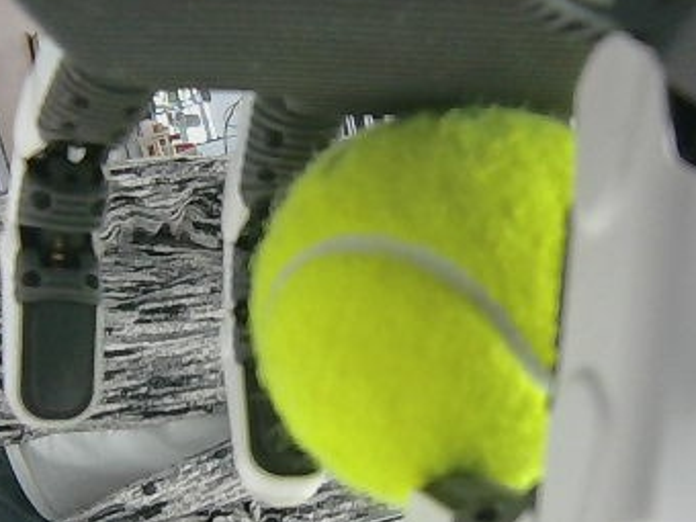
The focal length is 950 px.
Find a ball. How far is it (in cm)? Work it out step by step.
Location: (406, 277)
Opposite edges: (385, 501), (424, 116)
Size in pixels = sqrt((424 - 385)^2 + (501 - 116)^2) = 387 px
Real size: about 4.3 cm
Distance from the camera = focal length * real size / size in pixels = 950 * 4.3 / 387 = 10.6 cm
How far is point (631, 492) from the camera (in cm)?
6.8
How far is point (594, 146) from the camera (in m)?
0.071
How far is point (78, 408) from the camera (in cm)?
20.3
